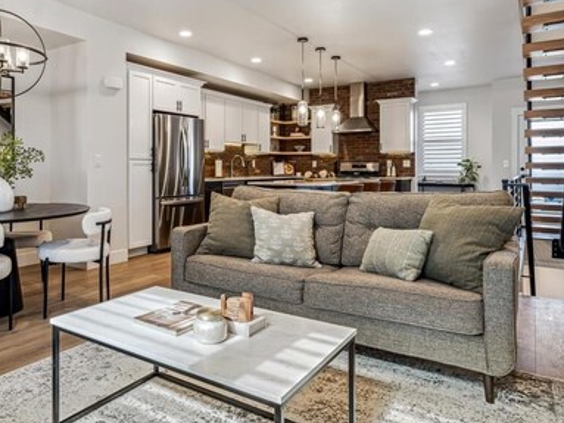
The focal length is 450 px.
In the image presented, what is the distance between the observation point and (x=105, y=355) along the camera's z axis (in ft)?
8.30

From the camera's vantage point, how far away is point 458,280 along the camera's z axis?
7.81 feet

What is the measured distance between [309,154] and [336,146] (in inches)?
21.7

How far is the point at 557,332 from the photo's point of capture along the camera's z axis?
310 cm

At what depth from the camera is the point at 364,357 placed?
104 inches

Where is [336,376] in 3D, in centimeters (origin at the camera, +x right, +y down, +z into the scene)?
(26, 83, 237)

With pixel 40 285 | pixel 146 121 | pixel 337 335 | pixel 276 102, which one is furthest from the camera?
pixel 276 102

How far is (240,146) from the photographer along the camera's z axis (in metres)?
7.81

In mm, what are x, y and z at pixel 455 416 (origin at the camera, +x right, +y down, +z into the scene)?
(729, 866, 2068)

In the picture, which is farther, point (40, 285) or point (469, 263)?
point (40, 285)

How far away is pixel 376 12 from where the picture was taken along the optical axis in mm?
4715

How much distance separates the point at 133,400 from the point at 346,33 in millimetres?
4727

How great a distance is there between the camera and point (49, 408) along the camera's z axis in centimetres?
198

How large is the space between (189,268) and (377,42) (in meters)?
4.25

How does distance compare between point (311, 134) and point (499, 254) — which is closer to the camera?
point (499, 254)

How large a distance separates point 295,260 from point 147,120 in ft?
10.7

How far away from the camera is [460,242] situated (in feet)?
7.98

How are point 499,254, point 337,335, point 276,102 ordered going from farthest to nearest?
point 276,102 → point 499,254 → point 337,335

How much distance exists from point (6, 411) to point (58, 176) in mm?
3401

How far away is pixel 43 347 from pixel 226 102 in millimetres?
5311

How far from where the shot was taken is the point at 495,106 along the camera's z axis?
27.4ft

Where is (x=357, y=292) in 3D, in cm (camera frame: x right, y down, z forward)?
(38, 42, 244)

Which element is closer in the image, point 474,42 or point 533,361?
point 533,361
